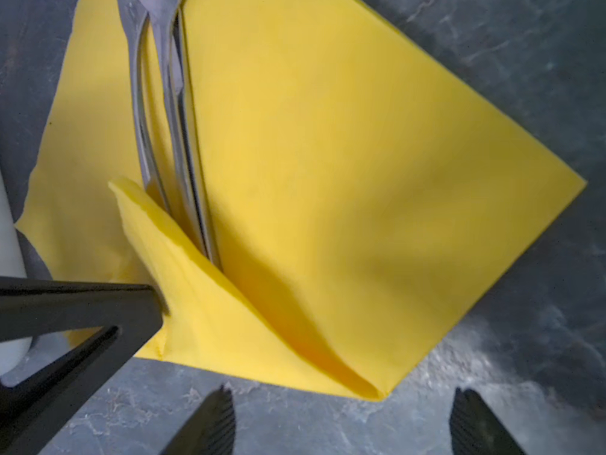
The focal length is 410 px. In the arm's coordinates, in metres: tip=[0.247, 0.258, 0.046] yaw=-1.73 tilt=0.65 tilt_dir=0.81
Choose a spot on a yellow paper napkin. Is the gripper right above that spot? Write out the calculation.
Yellow paper napkin: at (382, 191)
Spot straight below the gripper: (392, 351)
Gap right in the image ≈ -0.003 m
Gap up in the image ≈ 0.044 m
Image right, in the arm's axes = (cos(yaw), sin(yaw)) = (cos(-1.73), sin(-1.73)) = (-0.159, -0.987)
Image up, in the arm's axes = (-sin(yaw), cos(yaw)) = (0.987, -0.159)
Move = gap right × image right + gap up × image up = -0.003 × (-0.159, -0.987) + 0.044 × (0.987, -0.159) = (0.044, -0.004) m
Target = tip + move = (0.247, 0.258) + (0.044, -0.004) = (0.291, 0.254) m
Distance to move = √(0.044² + (-0.004)²) = 0.044 m
Lined up (within 0.02 m)? 0.044 ≥ 0.02, so no
